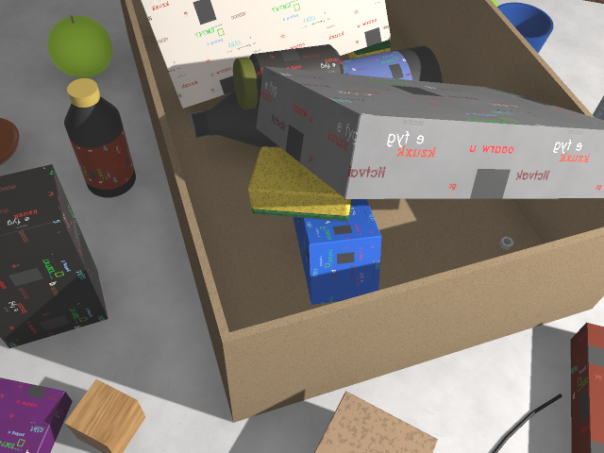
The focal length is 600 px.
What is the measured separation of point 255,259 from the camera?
2.165ft

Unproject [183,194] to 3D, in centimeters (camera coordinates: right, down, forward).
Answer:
(-9.8, -2.6, 49.5)

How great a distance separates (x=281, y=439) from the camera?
0.548 meters

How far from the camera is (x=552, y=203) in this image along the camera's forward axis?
0.657m

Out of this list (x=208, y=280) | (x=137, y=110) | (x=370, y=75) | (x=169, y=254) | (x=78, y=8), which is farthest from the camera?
(x=78, y=8)

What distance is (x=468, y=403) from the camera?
1.891 ft

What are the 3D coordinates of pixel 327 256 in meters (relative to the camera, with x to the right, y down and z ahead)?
(0.022, 0.026, 0.525)

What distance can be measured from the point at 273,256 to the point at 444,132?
11.37 inches

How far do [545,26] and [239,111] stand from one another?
436 millimetres

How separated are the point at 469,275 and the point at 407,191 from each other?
0.089m

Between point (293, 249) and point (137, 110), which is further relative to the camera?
point (137, 110)

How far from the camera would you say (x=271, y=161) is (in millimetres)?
549

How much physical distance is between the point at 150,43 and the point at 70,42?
135 mm

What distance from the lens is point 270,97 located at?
0.544 meters

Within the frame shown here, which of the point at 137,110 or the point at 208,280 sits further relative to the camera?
the point at 137,110

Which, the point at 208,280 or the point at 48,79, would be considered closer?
the point at 208,280

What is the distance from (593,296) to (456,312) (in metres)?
0.189

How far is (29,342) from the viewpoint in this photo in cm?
59.1

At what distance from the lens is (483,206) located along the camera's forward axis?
721 millimetres

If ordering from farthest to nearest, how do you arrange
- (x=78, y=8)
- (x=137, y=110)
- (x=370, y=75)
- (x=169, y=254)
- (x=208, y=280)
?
1. (x=78, y=8)
2. (x=137, y=110)
3. (x=370, y=75)
4. (x=169, y=254)
5. (x=208, y=280)

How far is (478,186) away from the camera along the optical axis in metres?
0.461

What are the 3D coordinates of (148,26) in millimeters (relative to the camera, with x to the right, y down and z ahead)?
(-225, -293, 874)

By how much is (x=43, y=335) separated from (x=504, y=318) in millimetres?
452
